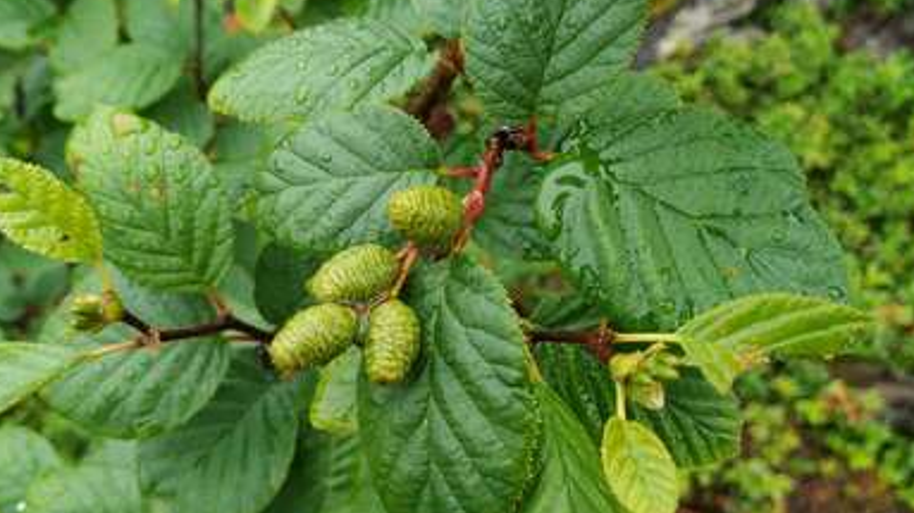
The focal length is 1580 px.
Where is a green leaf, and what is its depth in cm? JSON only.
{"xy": [681, 213], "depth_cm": 23.8}
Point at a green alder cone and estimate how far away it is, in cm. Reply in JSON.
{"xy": [354, 275], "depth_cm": 23.5}
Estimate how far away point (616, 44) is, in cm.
24.0
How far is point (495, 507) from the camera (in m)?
0.233
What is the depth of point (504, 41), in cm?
24.2
